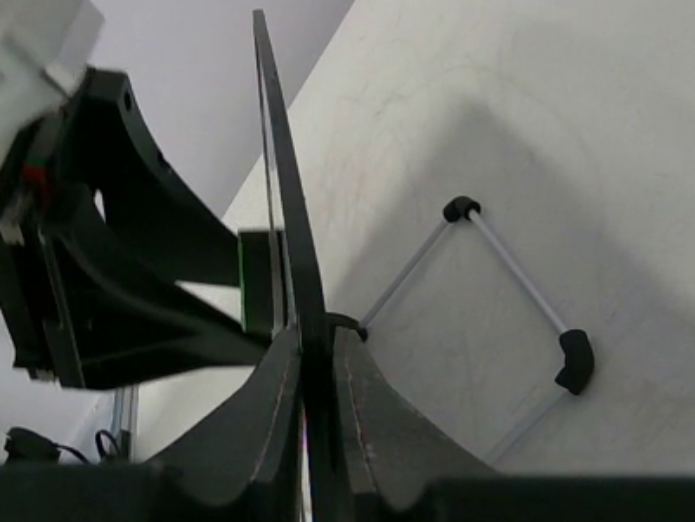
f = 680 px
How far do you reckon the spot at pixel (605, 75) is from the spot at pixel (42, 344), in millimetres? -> 281 millimetres.
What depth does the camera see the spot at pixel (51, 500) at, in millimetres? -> 32 millimetres.
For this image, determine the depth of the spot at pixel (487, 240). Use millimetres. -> 353 millimetres.
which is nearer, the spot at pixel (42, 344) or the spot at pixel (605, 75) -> The spot at pixel (42, 344).
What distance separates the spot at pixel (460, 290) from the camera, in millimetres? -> 354 millimetres.
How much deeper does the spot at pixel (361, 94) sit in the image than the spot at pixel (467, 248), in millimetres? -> 249 millimetres.
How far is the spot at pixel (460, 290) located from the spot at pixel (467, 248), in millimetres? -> 25 millimetres.
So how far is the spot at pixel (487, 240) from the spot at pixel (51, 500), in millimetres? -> 334 millimetres.
